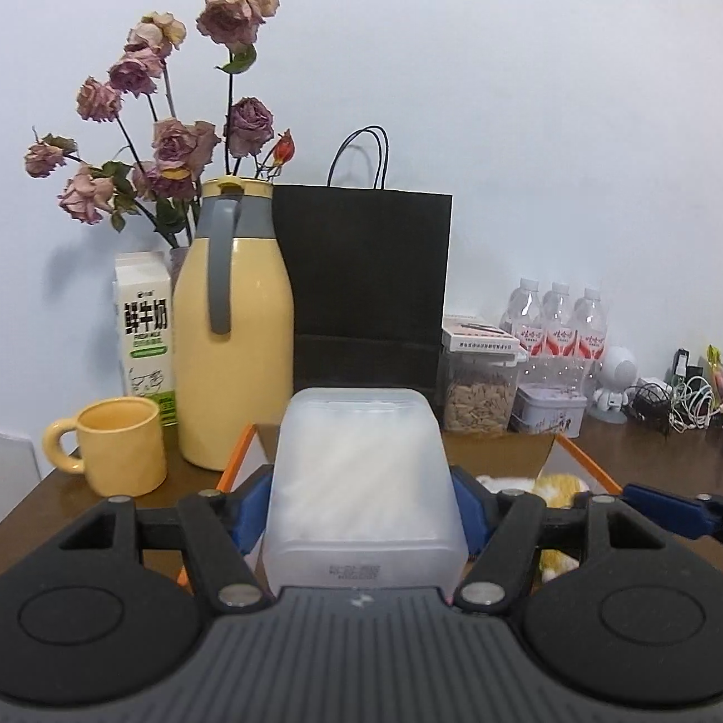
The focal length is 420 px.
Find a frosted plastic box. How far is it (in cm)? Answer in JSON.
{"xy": [364, 508], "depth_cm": 11.8}
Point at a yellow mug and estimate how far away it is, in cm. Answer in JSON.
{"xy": [119, 432], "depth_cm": 33.3}
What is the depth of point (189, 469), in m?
0.423
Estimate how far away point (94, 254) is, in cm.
59.5
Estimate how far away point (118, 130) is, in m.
0.534
